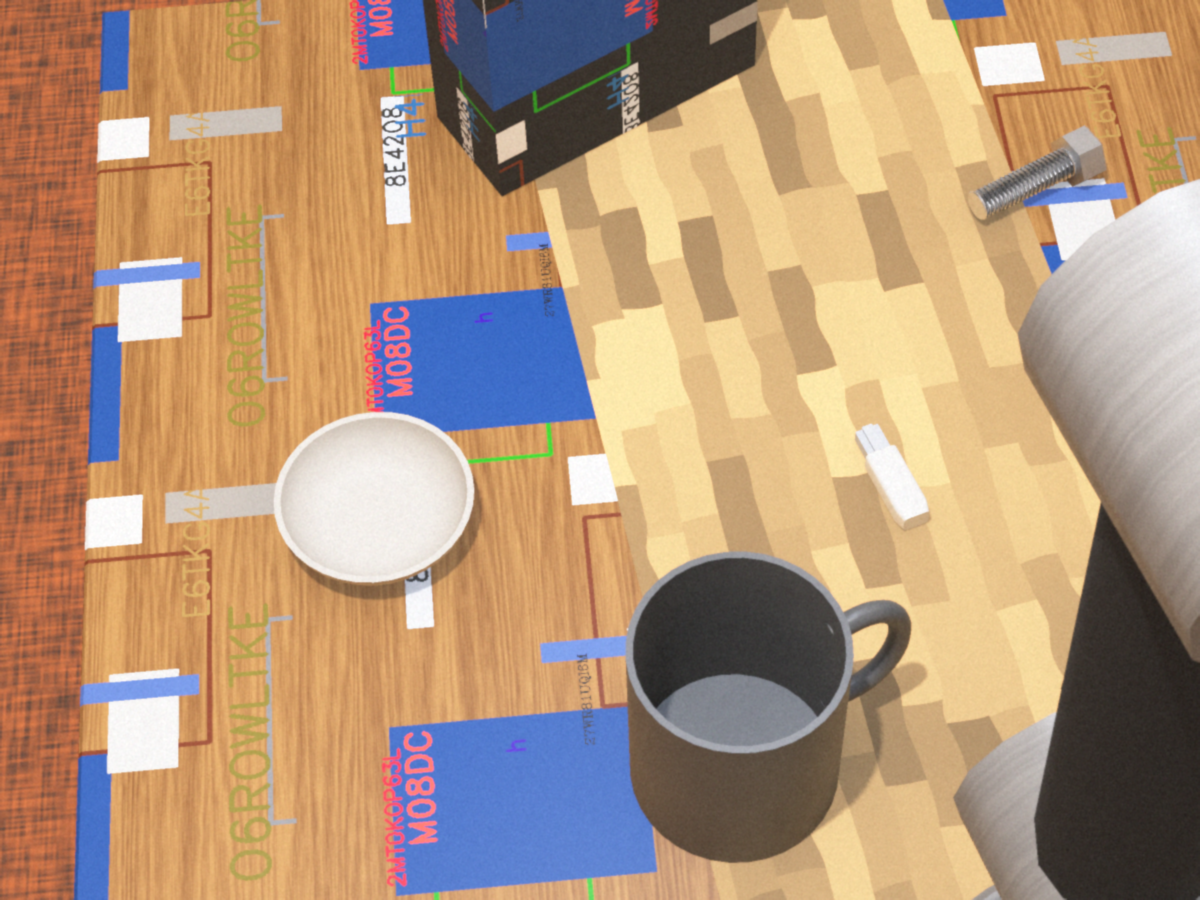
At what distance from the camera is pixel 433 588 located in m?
1.121

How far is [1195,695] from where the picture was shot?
2.215 ft

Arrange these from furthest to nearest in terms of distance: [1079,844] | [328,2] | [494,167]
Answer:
[328,2] → [494,167] → [1079,844]

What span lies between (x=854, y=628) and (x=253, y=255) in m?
0.398

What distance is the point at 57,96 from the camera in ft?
6.868

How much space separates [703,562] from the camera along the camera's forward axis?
100.1cm

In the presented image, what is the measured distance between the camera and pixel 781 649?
105.7cm

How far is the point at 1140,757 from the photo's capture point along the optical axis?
2.350ft

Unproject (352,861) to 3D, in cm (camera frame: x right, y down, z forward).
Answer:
(-10.6, 17.7, 104.9)

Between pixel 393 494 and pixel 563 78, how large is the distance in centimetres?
22.5

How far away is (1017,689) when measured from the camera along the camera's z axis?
108.5 centimetres

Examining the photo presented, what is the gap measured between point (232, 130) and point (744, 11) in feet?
0.895

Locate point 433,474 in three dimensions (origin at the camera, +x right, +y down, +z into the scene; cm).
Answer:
(-7.8, 1.1, 114.5)

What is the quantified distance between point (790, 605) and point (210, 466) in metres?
0.305

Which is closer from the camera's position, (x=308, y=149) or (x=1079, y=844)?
(x=1079, y=844)

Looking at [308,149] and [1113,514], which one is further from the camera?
[308,149]

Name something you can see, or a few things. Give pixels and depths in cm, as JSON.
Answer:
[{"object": "mug", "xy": [745, 686], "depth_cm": 108.4}, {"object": "bolt", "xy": [1043, 173], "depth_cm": 122.0}]

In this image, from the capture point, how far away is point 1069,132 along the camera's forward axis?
1258mm
